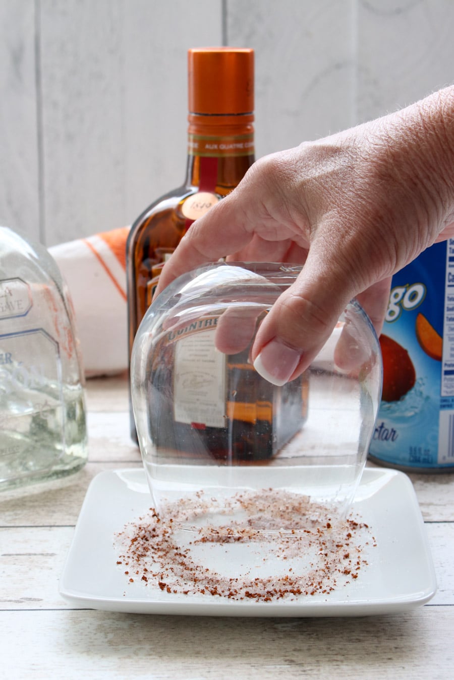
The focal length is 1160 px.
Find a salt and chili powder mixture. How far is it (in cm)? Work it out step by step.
Location: (243, 549)
Endpoints: (116, 549), (376, 545)
Size in the image = √((376 - 116)² + (549 - 545)²) = 260 px
Actual size ≈ 11.4 cm
Distance from the camera = focal length × actual size / size in the image = 1160 × 11.4 / 260 = 50.9 cm
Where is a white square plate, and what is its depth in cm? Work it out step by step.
Location: (356, 598)
Endpoints: (68, 557), (430, 557)
Size in the image = 430 - 68 = 362 px
Actual size ≈ 15.4 cm
Distance from the camera = focal length × actual size / size in the image = 1160 × 15.4 / 362 = 49.3 cm
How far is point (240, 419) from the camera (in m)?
0.54
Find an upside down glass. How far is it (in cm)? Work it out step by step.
Location: (243, 409)
Endpoints: (157, 299), (345, 515)
Size in the image = √((345 - 157)² + (515 - 299)²) = 286 px
Actual size ≈ 13.2 cm
Distance from the camera = focal length × actual size / size in the image = 1160 × 13.2 / 286 = 53.5 cm
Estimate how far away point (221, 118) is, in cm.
57.4
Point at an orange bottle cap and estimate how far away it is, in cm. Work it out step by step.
Location: (220, 80)
Endpoints: (213, 47), (229, 114)
Size in the image = √((229 - 213)² + (114 - 47)²) = 69 px
Actual size ≈ 3.4 cm
Distance from the camera = focal length × actual size / size in the image = 1160 × 3.4 / 69 = 57.2 cm
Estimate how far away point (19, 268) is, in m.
0.57
